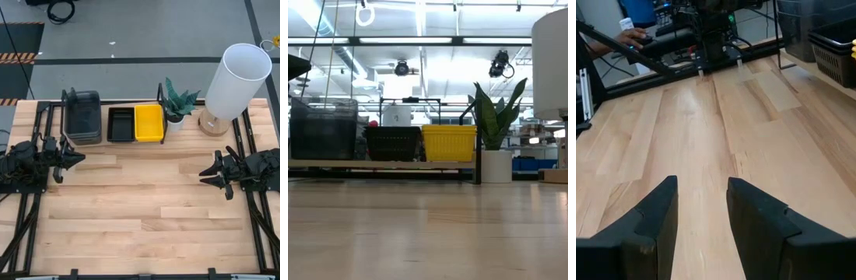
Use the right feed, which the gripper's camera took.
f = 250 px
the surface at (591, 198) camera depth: 34.7 centimeters
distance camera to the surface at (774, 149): 36.6 centimeters
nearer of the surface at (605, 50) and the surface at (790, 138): the surface at (790, 138)
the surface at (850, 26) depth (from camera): 41.0 centimeters
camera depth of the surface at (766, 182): 31.6 centimeters
